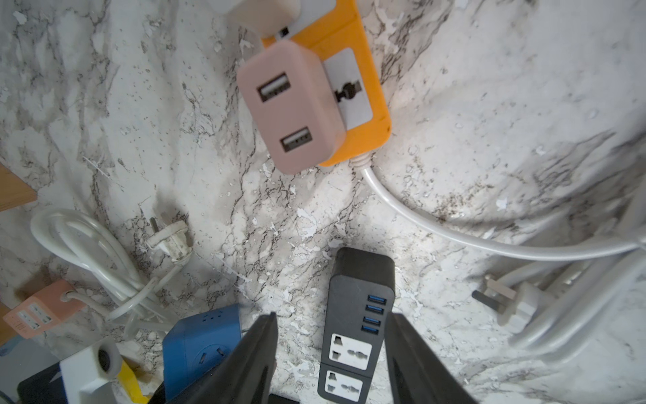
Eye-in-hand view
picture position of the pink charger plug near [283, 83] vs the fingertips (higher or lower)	Higher.
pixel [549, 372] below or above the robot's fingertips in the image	Below.
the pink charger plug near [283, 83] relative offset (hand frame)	0.6 inches to the left / 3.4 inches up / 1.0 inches forward.
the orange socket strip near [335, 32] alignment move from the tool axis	0.2 inches to the right / 4.2 inches up.
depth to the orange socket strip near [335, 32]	4.2 inches.
